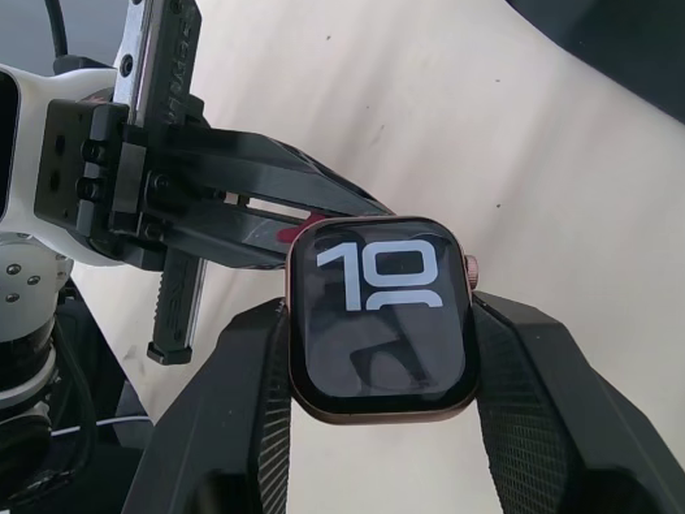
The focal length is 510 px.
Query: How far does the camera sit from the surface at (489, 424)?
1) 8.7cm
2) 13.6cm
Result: 1) 8.7cm
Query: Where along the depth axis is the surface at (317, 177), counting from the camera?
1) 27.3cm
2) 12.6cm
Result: 2) 12.6cm
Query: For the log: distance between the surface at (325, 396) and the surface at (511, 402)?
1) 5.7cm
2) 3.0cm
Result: 2) 3.0cm
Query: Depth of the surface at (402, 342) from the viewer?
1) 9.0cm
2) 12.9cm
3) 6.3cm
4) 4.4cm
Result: 1) 9.0cm
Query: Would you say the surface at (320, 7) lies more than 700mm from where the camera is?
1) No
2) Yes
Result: 1) No
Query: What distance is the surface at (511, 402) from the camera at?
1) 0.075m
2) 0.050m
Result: 1) 0.075m
